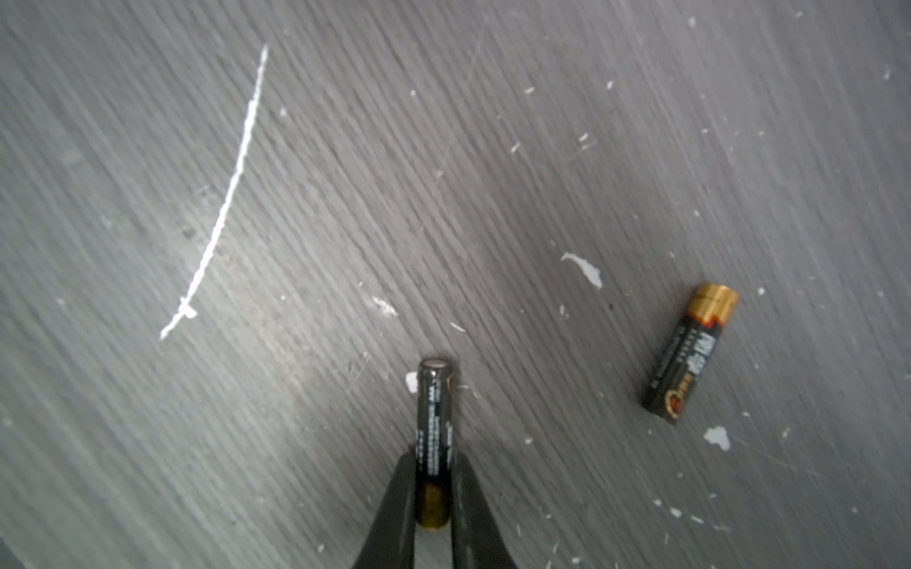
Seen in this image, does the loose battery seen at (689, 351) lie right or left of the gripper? right
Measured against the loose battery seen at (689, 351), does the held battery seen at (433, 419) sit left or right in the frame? left
